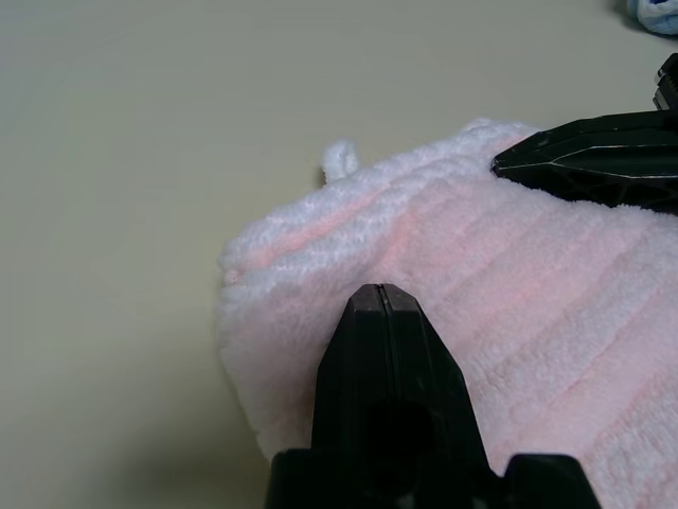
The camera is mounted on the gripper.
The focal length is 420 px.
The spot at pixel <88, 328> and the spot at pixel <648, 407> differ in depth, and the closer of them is the spot at pixel <648, 407>.
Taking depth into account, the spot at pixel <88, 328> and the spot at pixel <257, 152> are 106 millimeters apart.
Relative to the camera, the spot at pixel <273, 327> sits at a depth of 125 millimeters.
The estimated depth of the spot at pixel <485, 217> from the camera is 148 millimeters.
